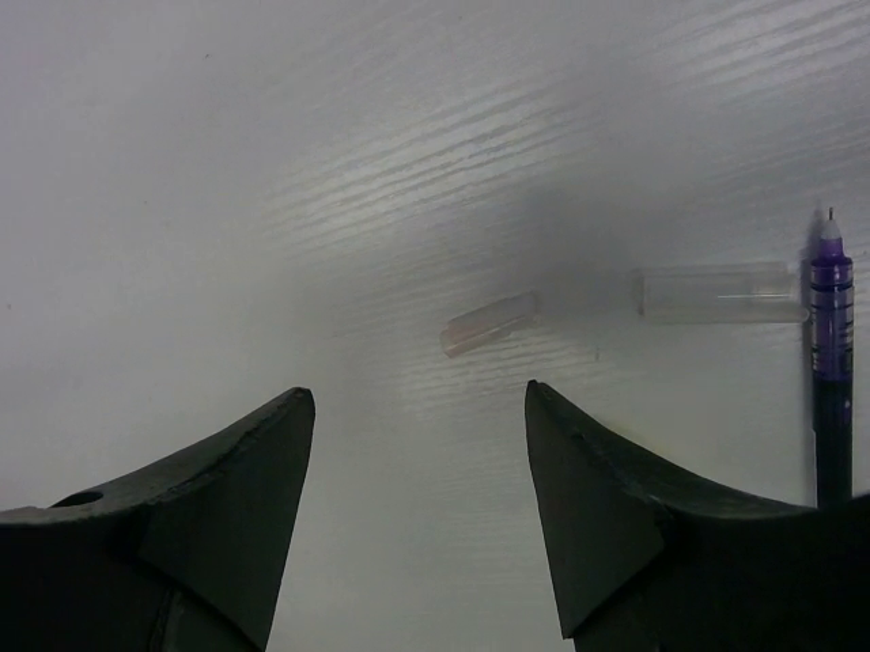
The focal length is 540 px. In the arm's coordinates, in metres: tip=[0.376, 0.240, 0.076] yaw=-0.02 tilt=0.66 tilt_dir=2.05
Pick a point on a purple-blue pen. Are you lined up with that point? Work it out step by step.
Purple-blue pen: pixel (829, 366)
Going straight down, the gripper lands at: (468, 347)
Offset right in the picture ~ 0.107 m
Offset up in the picture ~ 0.007 m (measured parallel to the ground, though from here the point appears below the landing spot)
Picture right, in the arm's axes = (cos(yaw), sin(yaw)) = (cos(-0.02), sin(-0.02)) = (1.000, -0.020)
Picture up, in the arm's axes = (-sin(yaw), cos(yaw)) = (0.020, 1.000)
Move = offset right * picture right + offset up * picture up = 0.107 * (1.000, -0.020) + 0.007 * (0.020, 1.000) = (0.107, 0.005) m
Goal = tip + move = (0.376, 0.240) + (0.107, 0.005) = (0.483, 0.245) m
Length of the move = sqrt(0.107**2 + 0.005**2) = 0.107 m
Lined up (within 0.02 m)? 0.107 >= 0.02, so no
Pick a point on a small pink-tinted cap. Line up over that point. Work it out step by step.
Small pink-tinted cap: pixel (490, 322)
Going straight down, the gripper lands at: (468, 347)
Offset right in the picture ~ 0.007 m
Offset up in the picture ~ 0.010 m
Picture right, in the arm's axes = (cos(yaw), sin(yaw)) = (cos(-0.02), sin(-0.02)) = (1.000, -0.020)
Picture up, in the arm's axes = (-sin(yaw), cos(yaw)) = (0.020, 1.000)
Move = offset right * picture right + offset up * picture up = 0.007 * (1.000, -0.020) + 0.010 * (0.020, 1.000) = (0.007, 0.010) m
Goal = tip + move = (0.376, 0.240) + (0.007, 0.010) = (0.383, 0.250) m
Length of the move = sqrt(0.007**2 + 0.010**2) = 0.012 m
Lined up before the move (within 0.02 m)? 0.012 < 0.02, so yes
